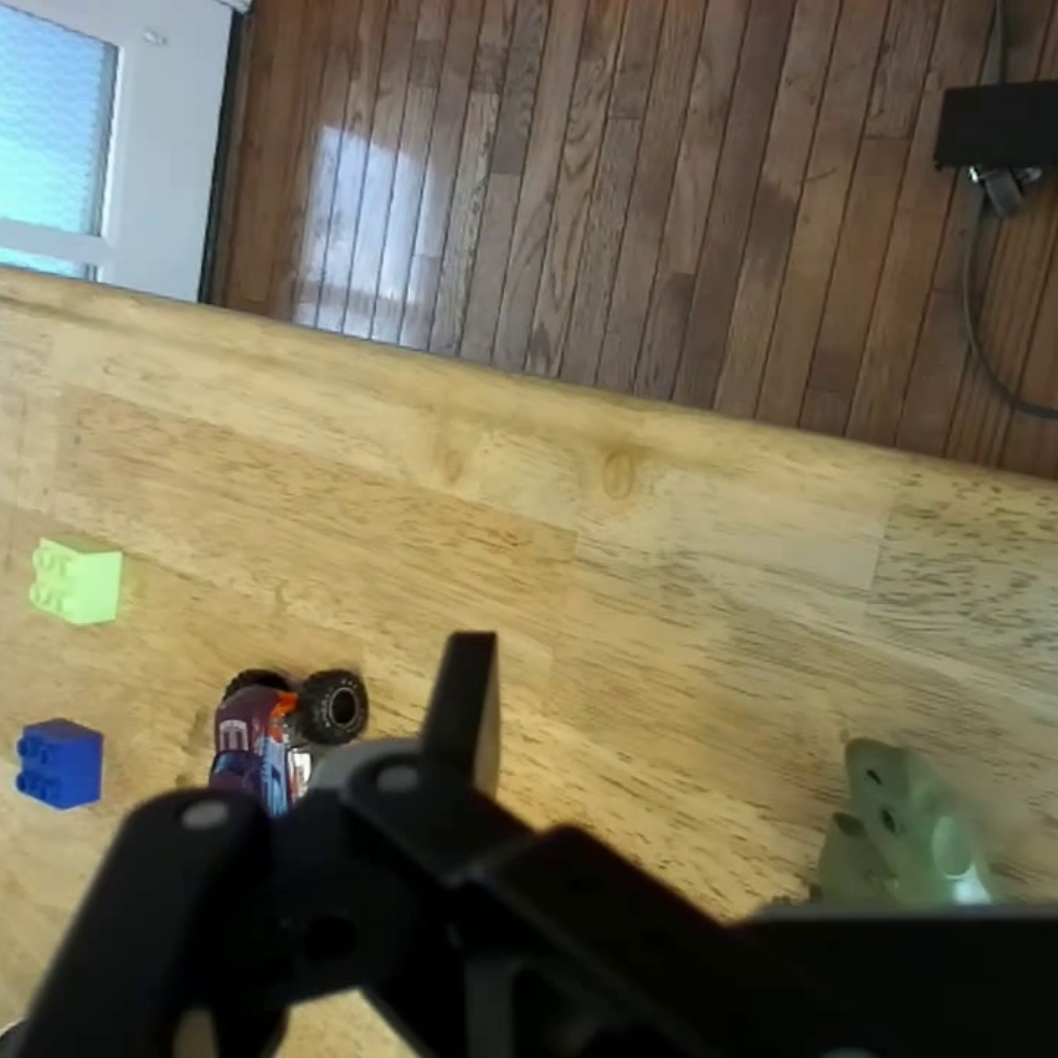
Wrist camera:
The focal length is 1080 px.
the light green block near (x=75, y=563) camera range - 465 millimeters
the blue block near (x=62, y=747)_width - 35 millimeters
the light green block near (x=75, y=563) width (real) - 36 millimeters
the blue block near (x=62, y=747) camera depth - 480 millimeters
